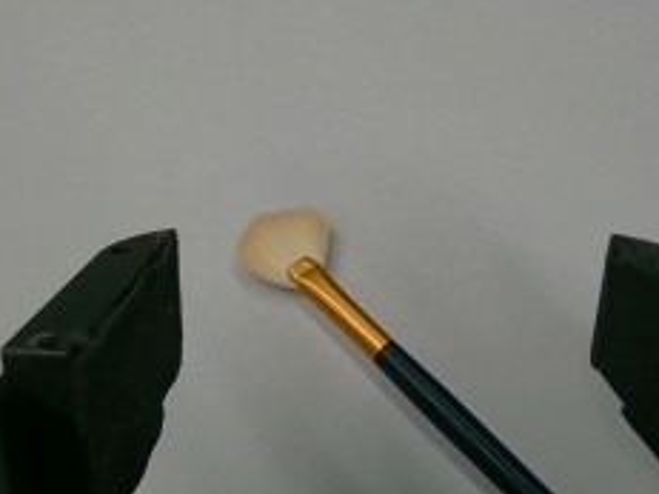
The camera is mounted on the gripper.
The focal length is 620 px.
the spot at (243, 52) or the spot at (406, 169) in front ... The spot at (406, 169)
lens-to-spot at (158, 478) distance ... 14.2cm
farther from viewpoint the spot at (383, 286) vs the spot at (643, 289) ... The spot at (383, 286)
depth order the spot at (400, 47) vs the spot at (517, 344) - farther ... The spot at (400, 47)
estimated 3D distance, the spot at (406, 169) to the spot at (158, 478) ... 11.4cm
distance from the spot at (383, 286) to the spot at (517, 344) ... 3.8cm
